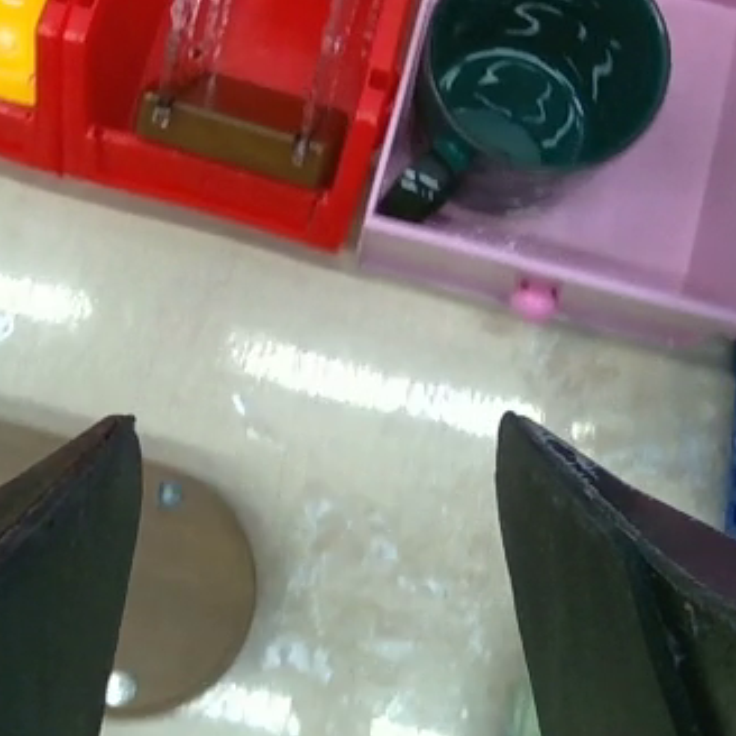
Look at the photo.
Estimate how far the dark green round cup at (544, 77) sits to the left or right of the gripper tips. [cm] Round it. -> 10 centimeters right
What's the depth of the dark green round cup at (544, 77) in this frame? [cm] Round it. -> 38 centimeters
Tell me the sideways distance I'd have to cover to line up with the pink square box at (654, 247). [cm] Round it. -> 15 centimeters right
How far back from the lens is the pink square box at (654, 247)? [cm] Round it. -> 39 centimeters
